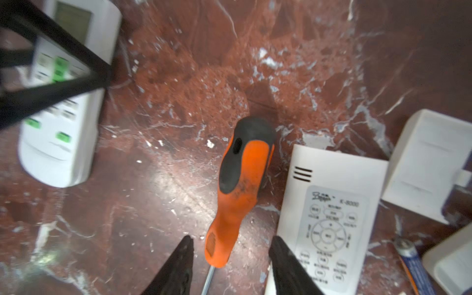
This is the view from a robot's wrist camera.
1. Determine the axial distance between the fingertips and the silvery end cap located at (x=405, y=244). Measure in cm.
0.8 centimetres.
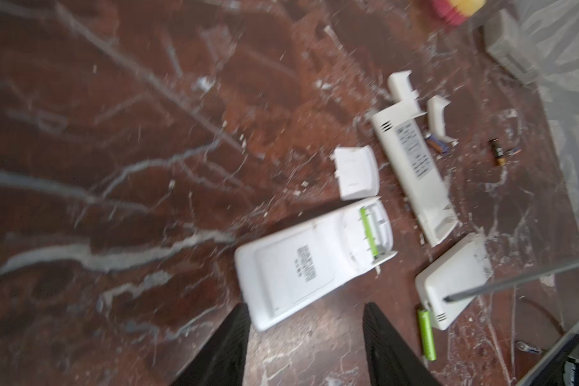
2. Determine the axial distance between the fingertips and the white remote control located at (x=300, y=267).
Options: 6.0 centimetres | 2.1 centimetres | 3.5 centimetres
6.0 centimetres
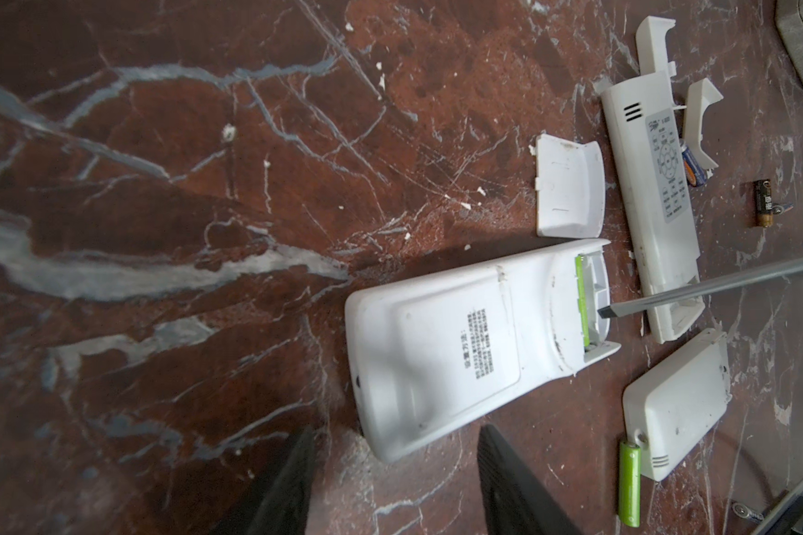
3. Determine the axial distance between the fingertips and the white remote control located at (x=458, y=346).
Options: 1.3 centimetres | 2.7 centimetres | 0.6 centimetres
2.7 centimetres
